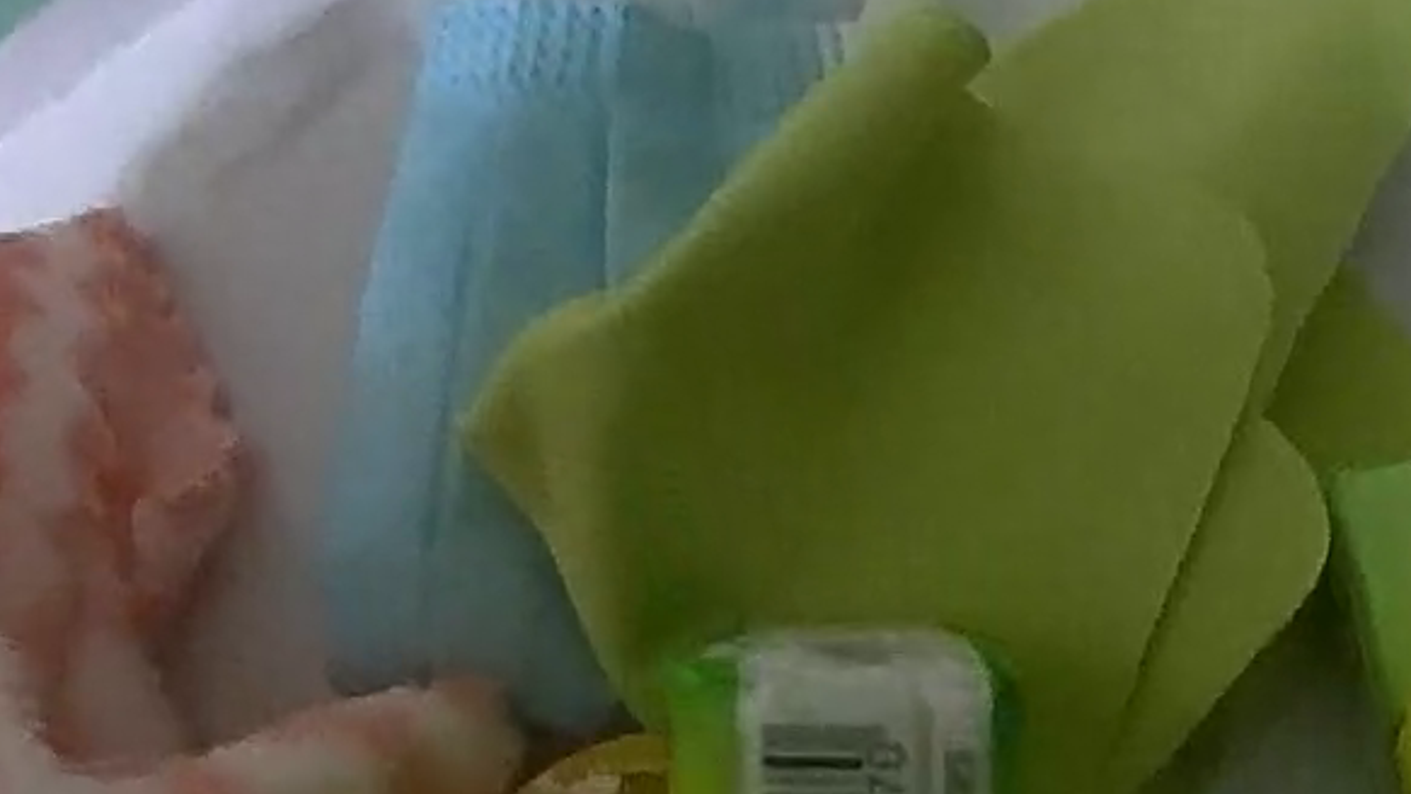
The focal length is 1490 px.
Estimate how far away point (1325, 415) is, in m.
0.139
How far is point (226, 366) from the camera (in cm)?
18.5
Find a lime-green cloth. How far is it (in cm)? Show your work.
Location: (971, 359)
Edges: (792, 119), (1322, 561)
Apparent size = sqrt((1322 - 792)^2 + (561 - 119)^2) = 690 px
Real size ≈ 6.1 cm
Distance from the camera = focal length * real size / apparent size = 1490 * 6.1 / 690 = 13.2 cm
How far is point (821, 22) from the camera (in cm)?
16.0
